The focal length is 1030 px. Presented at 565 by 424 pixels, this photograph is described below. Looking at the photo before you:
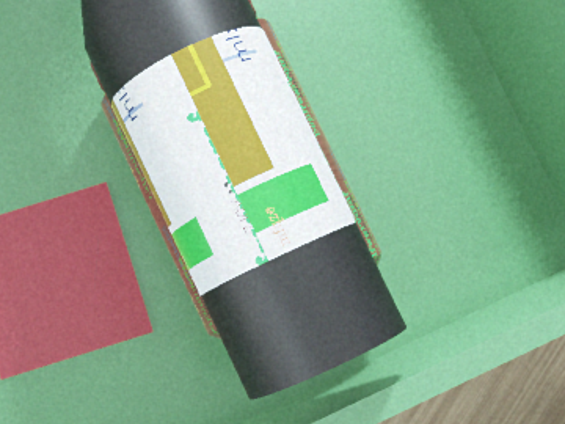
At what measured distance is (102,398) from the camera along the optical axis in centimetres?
45.6

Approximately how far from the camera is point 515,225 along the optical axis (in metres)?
0.492

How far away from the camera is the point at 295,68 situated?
0.490 m

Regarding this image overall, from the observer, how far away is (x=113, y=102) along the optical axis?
36.0 cm
